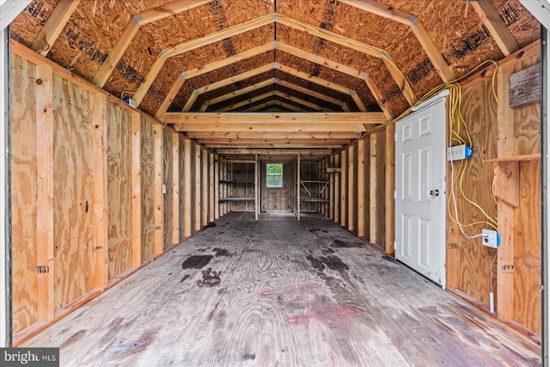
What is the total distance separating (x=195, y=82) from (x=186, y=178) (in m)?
1.92

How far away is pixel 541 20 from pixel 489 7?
2.97ft

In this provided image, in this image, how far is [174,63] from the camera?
3184mm

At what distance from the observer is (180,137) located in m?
4.64

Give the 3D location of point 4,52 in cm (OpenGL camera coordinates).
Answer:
(-125, 60, -113)

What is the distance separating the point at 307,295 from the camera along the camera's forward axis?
2.37 metres

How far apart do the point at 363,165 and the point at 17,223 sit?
492cm

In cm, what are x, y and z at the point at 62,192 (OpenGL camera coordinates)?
(-181, -8, -208)

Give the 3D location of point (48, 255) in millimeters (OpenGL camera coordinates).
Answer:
(-1720, -548, -1859)

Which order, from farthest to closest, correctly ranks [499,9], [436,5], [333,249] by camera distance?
1. [333,249]
2. [436,5]
3. [499,9]

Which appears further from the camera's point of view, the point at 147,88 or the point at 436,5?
the point at 147,88

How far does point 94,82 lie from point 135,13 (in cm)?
77

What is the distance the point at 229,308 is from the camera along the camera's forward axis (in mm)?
2107

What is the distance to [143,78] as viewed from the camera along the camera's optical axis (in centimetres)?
295

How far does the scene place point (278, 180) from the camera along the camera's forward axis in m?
10.1

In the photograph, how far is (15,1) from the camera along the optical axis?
1.06 metres

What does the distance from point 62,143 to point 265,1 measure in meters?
2.37

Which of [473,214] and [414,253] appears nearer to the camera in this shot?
[473,214]

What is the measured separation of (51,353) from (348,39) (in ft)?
12.4

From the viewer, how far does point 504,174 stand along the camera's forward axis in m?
1.85

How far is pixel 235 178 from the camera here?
9.84m

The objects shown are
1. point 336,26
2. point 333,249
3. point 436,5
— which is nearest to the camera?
point 436,5

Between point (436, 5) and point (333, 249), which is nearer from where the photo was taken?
point (436, 5)
